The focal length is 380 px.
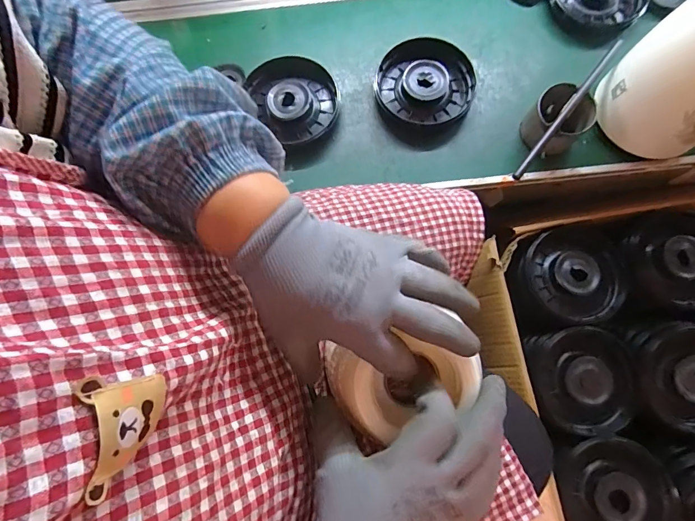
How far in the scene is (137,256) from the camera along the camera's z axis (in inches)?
8.12

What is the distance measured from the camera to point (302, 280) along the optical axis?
228 millimetres

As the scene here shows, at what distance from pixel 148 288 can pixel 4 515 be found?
0.346 feet

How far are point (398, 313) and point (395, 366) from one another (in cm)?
3.7

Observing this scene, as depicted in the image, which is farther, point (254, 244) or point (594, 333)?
point (594, 333)

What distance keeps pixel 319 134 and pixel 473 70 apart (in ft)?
0.79

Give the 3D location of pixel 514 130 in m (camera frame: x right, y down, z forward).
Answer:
(0.232, -0.180, 0.524)

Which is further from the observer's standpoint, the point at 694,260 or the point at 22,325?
the point at 694,260

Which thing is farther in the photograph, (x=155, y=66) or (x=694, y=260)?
(x=694, y=260)

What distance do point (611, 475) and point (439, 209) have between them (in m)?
0.41

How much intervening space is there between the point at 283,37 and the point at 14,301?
548 mm

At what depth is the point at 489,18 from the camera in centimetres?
56.1

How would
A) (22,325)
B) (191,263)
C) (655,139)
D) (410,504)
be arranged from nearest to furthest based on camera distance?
(22,325) → (410,504) → (191,263) → (655,139)

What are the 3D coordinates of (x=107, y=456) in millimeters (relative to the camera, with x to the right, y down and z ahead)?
(-95, 78, 149)

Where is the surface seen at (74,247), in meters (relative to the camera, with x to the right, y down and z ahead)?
(-0.132, -0.006, 0.182)

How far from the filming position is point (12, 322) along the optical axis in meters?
0.15

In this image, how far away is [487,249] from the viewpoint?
52.9 cm

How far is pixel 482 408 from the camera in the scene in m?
0.25

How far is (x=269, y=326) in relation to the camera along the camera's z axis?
244 mm

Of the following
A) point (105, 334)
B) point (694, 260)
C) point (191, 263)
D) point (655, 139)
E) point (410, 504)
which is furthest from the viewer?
point (694, 260)

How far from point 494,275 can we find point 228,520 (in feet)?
1.49

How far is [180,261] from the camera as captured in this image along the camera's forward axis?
0.23 meters

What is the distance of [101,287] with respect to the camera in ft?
0.60
